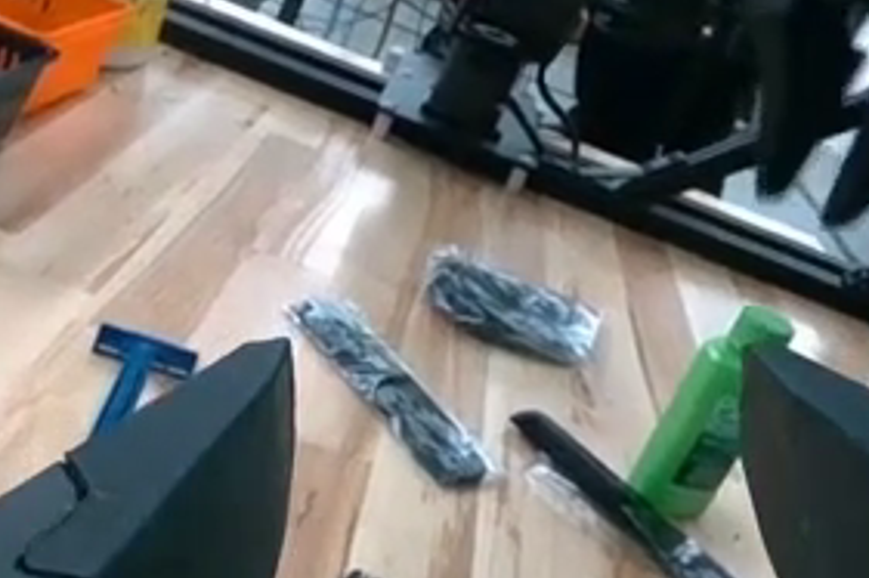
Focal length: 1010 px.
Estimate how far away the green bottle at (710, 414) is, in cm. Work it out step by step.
Real size: about 9.9 cm
Opposite edges: (659, 508), (768, 311)
Size in the image = sqrt((768 - 659)^2 + (508 - 311)^2) = 225 px
Depth = focal length * real size / size in the image = 1010 * 9.9 / 225 = 44.4 cm
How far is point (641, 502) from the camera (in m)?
0.427
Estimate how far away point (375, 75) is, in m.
0.816
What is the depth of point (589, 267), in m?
0.670
